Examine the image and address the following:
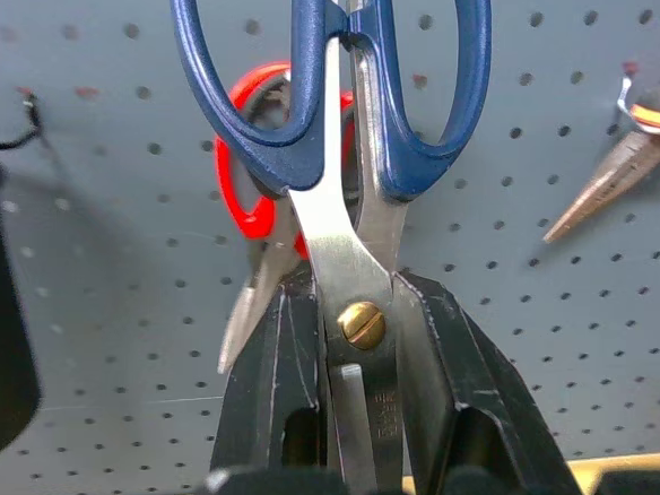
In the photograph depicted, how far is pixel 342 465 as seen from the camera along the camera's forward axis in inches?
3.53

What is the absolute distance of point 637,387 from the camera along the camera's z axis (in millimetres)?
305

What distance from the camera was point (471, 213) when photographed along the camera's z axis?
231 mm

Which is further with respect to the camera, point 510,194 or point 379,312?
point 510,194

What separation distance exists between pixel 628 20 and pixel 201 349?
26.5 centimetres

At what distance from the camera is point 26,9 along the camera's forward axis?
173mm

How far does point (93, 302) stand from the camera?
238mm

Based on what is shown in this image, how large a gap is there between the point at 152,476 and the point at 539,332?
0.280 m

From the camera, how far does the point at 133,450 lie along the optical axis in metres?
0.297

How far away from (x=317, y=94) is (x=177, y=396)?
24.0 centimetres

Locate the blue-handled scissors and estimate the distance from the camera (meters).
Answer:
(337,112), 0.096 meters

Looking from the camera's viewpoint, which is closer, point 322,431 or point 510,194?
point 322,431

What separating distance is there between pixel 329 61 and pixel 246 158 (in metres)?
0.031

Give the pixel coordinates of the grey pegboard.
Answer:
(103, 306)

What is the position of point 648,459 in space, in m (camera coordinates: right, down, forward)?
(0.238, 0.159, 0.337)

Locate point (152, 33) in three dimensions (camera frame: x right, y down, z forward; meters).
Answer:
(-0.073, -0.088, 0.180)

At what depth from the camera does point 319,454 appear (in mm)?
64

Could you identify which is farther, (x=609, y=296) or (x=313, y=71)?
(x=609, y=296)

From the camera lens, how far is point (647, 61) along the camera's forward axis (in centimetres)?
20.3
